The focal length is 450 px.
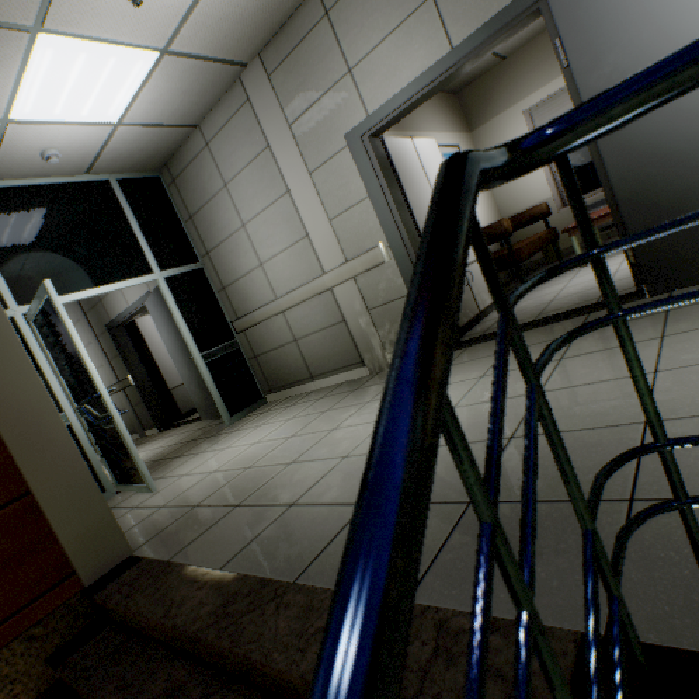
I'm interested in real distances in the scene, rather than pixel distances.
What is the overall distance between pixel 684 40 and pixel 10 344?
4.01 metres

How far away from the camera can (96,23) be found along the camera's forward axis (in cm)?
312

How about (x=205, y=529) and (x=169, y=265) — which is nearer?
(x=205, y=529)

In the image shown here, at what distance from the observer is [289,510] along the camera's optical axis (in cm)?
222

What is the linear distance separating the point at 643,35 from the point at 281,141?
295 cm

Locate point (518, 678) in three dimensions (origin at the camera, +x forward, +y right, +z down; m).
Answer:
(0.48, 0.18, 0.35)

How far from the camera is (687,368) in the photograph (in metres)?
2.01

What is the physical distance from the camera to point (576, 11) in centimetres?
295

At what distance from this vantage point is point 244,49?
13.8 ft

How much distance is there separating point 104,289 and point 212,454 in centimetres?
220

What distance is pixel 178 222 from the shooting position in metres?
5.74

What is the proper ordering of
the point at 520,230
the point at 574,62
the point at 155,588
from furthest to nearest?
the point at 520,230 > the point at 574,62 > the point at 155,588

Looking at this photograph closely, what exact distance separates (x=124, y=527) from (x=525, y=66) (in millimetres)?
8533

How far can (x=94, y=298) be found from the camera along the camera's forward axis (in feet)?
25.7

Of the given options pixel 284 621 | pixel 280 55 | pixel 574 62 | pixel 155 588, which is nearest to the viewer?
pixel 284 621

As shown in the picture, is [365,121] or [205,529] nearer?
[205,529]

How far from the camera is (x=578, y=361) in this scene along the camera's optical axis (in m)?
2.63

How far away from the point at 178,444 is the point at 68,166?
3457mm

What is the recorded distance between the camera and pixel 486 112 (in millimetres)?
8105

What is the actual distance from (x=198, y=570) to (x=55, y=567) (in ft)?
3.07

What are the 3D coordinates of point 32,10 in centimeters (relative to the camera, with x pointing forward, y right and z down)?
(279, -199, -212)

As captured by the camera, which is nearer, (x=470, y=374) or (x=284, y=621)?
(x=284, y=621)

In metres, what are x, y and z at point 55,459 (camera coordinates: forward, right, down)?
(2.34, -1.63, 0.61)
